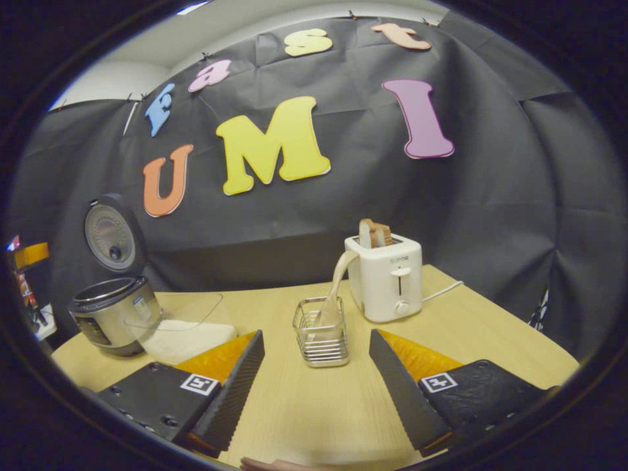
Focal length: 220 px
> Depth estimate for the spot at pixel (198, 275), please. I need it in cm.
approx. 71.4 cm
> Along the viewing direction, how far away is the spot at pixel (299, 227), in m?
approx. 0.605 m
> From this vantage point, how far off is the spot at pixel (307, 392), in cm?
approx. 21.7 cm
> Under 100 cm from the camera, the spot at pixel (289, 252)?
yes
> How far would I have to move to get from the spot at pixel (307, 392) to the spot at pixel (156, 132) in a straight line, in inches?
approx. 48.0 in
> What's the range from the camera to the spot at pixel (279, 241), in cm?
approx. 62.3 cm
